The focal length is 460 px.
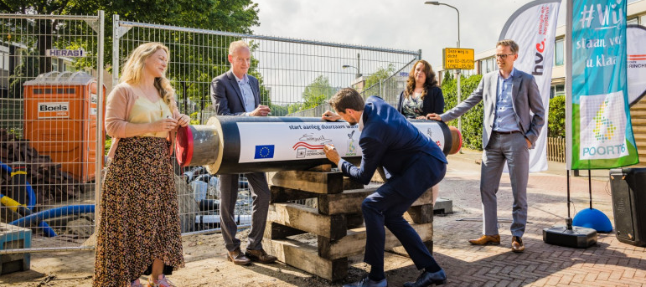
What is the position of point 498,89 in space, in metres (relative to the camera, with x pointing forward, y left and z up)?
(4.96, -1.90, 0.59)

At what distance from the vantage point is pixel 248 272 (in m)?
4.00

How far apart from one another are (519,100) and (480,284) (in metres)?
2.08

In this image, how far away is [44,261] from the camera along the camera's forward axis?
4.40 metres

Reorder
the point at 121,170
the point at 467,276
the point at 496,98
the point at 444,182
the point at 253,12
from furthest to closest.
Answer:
the point at 253,12 → the point at 444,182 → the point at 496,98 → the point at 467,276 → the point at 121,170

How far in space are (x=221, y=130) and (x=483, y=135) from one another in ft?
9.87

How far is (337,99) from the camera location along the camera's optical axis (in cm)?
351

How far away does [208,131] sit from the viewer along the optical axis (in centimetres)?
343

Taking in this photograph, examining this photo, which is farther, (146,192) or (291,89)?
(291,89)

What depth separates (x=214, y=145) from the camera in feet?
11.2

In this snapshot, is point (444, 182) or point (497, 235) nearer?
point (497, 235)

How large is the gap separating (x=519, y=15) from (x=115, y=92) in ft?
21.3

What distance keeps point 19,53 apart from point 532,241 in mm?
5716

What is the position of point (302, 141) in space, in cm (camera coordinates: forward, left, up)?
(374, 16, 1)

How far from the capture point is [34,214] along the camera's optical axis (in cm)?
506

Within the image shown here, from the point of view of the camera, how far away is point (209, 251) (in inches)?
188

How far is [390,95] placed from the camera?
22.0 ft

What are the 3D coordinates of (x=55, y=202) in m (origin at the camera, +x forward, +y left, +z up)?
(6.97, 4.08, -0.90)

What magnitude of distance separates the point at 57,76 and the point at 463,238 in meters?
4.94

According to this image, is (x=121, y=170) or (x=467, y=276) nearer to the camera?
(x=121, y=170)

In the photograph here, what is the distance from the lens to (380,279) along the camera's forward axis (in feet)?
11.4

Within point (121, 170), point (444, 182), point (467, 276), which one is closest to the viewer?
point (121, 170)

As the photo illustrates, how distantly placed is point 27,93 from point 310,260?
3262mm
